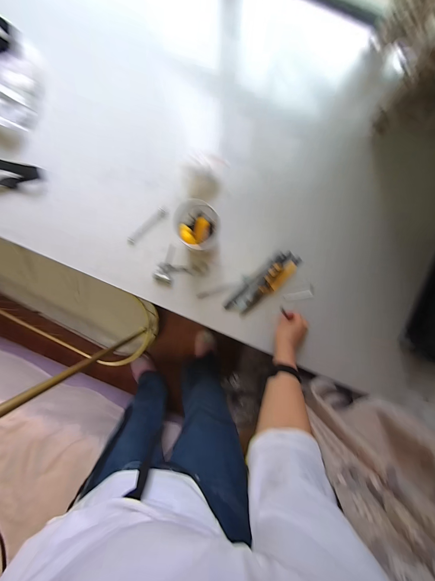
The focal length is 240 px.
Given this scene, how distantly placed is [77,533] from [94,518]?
0.075 ft

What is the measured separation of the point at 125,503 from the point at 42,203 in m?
0.71

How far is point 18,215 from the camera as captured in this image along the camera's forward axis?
647 mm

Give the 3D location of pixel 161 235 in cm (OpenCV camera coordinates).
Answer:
(-14.1, -14.0, 61.7)

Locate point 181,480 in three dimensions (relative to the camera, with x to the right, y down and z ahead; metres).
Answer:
(-0.053, 0.281, 0.360)

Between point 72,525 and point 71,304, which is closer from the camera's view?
point 72,525

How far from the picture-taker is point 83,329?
45.45 inches

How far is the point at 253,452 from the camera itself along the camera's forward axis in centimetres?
32.3

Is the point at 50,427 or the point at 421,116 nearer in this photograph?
the point at 421,116

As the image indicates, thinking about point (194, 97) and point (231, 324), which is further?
point (194, 97)

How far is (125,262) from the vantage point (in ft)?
2.11

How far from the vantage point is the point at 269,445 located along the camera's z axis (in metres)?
0.31

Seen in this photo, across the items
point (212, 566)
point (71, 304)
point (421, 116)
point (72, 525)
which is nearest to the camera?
point (212, 566)

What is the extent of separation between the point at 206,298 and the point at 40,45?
770 millimetres

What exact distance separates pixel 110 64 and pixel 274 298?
0.82 m

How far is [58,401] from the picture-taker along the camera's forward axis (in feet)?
2.83

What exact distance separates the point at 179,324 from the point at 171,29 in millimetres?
1094

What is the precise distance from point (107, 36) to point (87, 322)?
1032mm

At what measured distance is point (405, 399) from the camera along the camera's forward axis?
0.63 metres

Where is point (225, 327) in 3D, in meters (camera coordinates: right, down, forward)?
(0.020, 0.095, 0.631)

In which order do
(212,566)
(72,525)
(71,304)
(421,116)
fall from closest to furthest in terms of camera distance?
(212,566) < (72,525) < (421,116) < (71,304)

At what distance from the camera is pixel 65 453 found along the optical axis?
0.78 metres

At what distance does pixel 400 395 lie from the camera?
2.082 ft
